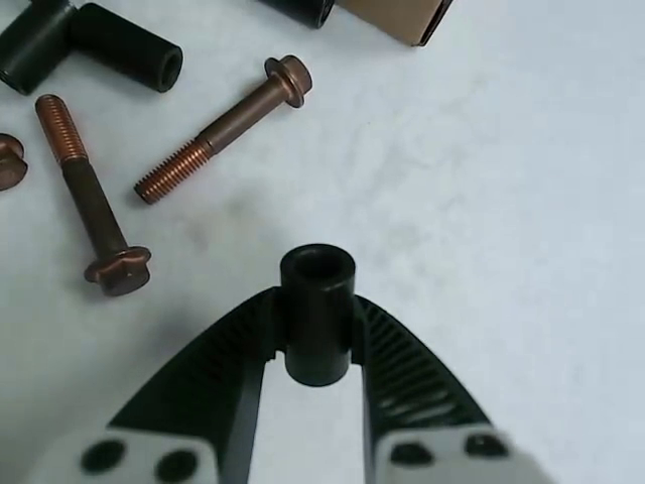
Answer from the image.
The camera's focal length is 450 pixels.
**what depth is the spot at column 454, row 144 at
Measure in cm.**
approx. 18.9 cm

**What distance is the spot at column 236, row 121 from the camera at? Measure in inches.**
approx. 6.5 in

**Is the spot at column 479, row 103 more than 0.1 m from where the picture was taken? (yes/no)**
yes

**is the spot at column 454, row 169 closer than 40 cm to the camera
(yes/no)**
yes

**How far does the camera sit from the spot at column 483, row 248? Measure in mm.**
approx. 180 mm

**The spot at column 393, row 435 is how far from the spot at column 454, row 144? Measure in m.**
approx. 0.137 m

